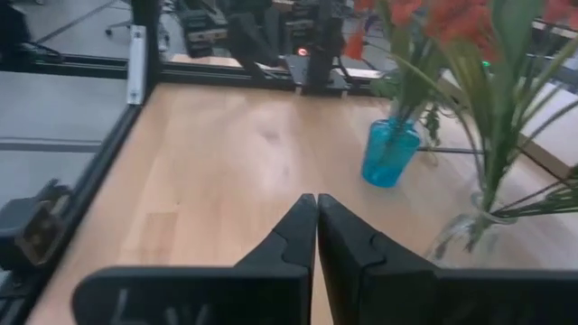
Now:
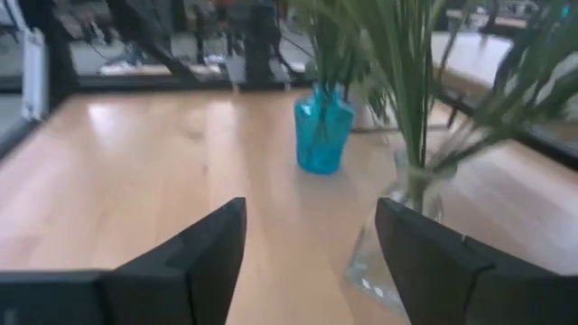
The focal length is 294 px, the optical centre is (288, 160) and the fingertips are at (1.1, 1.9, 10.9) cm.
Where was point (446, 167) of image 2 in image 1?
[513, 216]
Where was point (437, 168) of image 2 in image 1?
[503, 215]
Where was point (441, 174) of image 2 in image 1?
[506, 221]
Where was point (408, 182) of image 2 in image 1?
[478, 219]
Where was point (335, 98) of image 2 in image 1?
[406, 127]
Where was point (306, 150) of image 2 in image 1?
[371, 165]
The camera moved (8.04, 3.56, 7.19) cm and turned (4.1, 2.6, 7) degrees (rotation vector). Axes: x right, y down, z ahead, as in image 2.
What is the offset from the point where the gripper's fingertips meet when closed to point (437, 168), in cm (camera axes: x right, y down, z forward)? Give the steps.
Match in image 1: (503, 215)
Lens distortion: small
Without the rotation = (503, 215) rotated by (-4.1, -2.6, -7) degrees = (492, 209)
Disparity in x = 492 - 437 = 55 px
Pixels from centre = 492 - 288 = 204 px
Depth = (focal length * move right - pixels from centre * move ahead) / disparity = (294 * 8.04 - 204 * 7.19) / 55 = (2363.76 - 1466.76) / 55 = 897 / 55 = 16.3 cm
Right of the camera = (x - centre x) * depth / focal length = (437 - 288) * 16.3 / 294 = 8.3 cm
Down from the camera = (y - centre y) * depth / focal length = (168 - 160) * 16.3 / 294 = 0.4 cm
Offset = (right, down, depth) - fingertips = (8.3, 0.4, 16.3) - (1.1, 1.9, 10.9) = (7.2, -1.5, 5.4) cm
Would closing now pinch that exact spot? no
